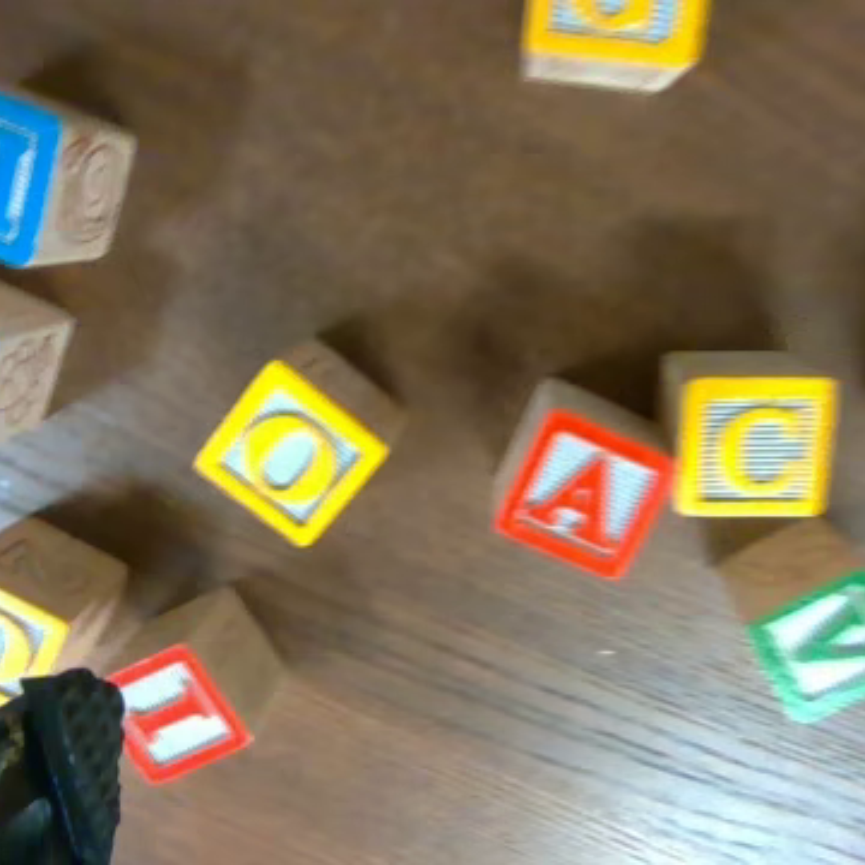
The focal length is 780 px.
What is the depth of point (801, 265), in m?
0.179
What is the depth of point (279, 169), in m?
0.176
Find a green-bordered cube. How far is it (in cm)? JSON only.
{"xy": [832, 647], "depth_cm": 17.1}
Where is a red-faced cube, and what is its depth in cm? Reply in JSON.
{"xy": [582, 481], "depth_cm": 16.2}
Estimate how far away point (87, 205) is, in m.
0.164
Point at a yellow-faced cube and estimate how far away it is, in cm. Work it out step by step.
Position in the image: (748, 400)
Opposite edges: (673, 434), (832, 434)
Apparent size = 832 - 673 = 159 px
Physical size ≈ 3.2 cm
Distance = focal length · physical size / apparent size = 780 · 3.2 / 159 = 15.7 cm
